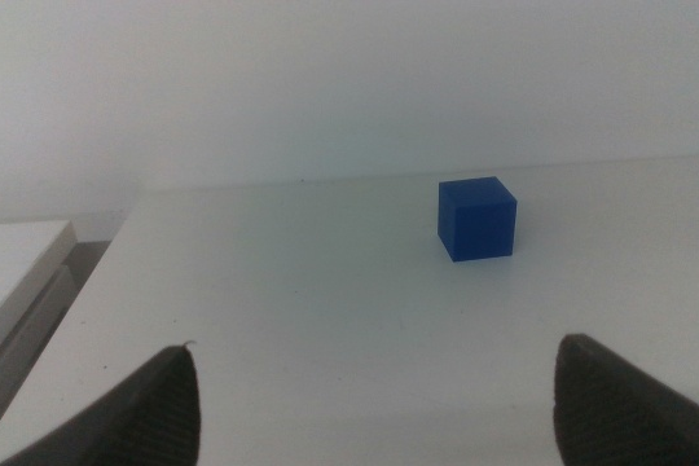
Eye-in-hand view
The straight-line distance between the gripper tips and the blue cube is 13.8 in.
